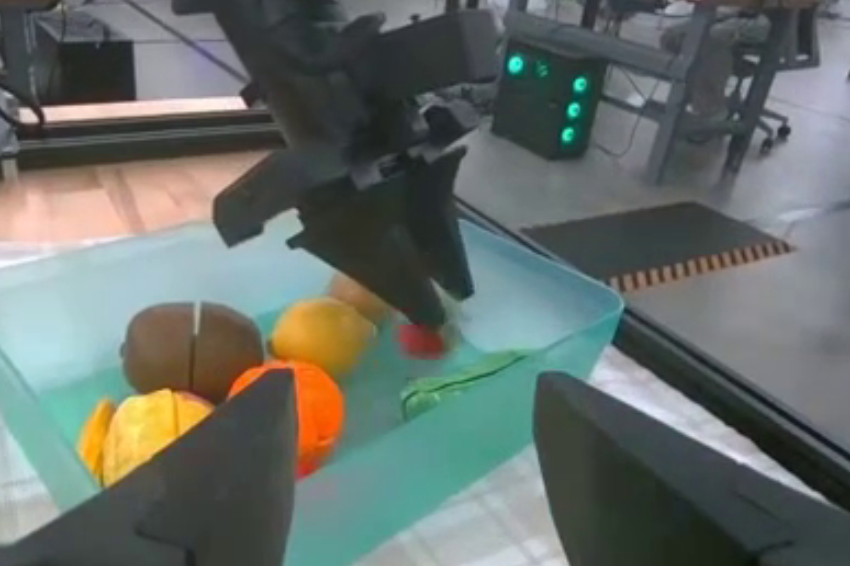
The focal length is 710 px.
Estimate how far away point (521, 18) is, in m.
3.495
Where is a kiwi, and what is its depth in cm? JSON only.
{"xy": [192, 349], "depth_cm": 32.1}
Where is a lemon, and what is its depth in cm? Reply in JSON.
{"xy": [321, 334], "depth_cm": 35.2}
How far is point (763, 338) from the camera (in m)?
2.033
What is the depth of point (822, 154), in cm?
364.0
